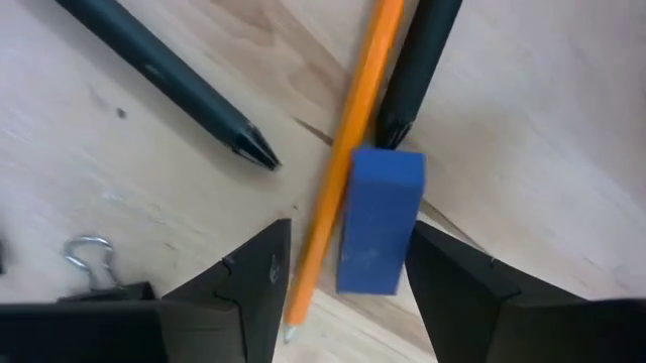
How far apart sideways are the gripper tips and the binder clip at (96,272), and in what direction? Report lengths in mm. 87 left
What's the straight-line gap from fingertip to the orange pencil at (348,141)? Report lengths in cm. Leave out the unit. 3.4
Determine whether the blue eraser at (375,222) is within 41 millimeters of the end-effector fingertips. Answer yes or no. yes
